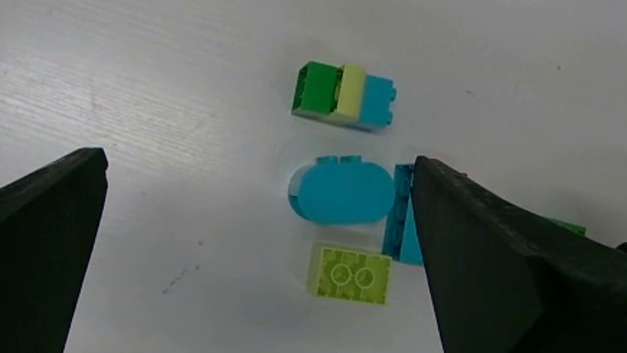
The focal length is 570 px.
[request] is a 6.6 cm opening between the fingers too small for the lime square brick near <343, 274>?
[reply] no
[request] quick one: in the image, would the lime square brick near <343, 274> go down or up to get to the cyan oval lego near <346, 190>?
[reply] up
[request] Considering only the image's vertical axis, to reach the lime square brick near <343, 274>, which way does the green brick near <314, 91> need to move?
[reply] down
